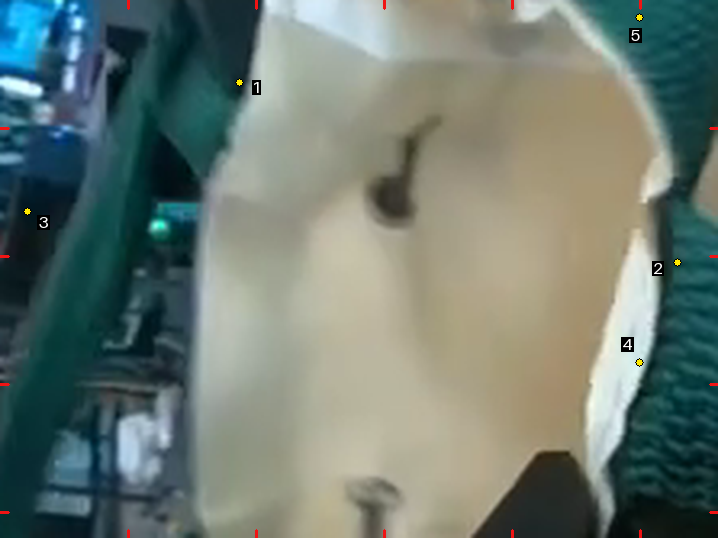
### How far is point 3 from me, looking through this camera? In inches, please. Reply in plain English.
38.4 inches, roughly.

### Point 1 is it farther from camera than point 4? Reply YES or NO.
YES

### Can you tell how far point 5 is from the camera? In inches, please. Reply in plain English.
Depth: 4.1 inches.

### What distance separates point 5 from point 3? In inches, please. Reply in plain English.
About 36.5 inches apart.

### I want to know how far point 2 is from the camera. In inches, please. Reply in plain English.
Roughly 3.8 inches.

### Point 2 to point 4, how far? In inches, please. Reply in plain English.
approx 0.4 inches

